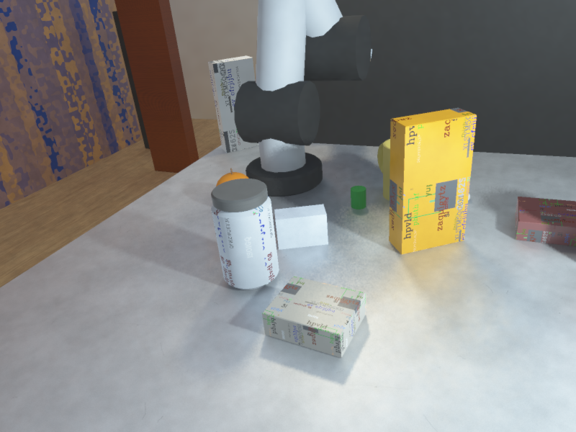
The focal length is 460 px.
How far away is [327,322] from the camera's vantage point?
45.5cm

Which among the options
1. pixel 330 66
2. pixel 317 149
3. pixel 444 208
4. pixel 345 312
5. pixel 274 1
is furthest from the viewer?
pixel 317 149

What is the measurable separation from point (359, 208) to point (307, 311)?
0.293 metres

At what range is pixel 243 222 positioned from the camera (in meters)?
0.515

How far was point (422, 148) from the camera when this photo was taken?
1.776ft

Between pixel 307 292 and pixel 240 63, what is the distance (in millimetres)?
622

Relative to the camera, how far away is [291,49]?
74.3cm

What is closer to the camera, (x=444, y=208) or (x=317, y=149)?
(x=444, y=208)

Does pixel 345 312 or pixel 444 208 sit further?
pixel 444 208

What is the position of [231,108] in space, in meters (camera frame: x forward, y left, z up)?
(0.989, 0.121, 0.231)

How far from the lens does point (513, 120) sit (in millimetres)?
1158

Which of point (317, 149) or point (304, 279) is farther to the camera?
point (317, 149)

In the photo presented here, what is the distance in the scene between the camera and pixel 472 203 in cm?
71.2

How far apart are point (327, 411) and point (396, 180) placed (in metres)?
0.294

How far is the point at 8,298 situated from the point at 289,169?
458 mm

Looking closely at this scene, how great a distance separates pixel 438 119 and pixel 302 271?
24.8cm

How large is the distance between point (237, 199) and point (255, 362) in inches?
6.80

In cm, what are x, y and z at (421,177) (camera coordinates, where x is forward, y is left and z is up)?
(55.8, -16.2, 4.7)

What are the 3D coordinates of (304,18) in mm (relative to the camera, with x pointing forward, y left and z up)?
(751, -26, 322)

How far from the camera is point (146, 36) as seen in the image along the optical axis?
2.661 metres

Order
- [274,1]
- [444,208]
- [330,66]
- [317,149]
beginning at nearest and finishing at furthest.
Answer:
[444,208] → [274,1] → [330,66] → [317,149]

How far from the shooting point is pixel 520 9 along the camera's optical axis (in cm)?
104.7

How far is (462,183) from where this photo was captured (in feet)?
1.894
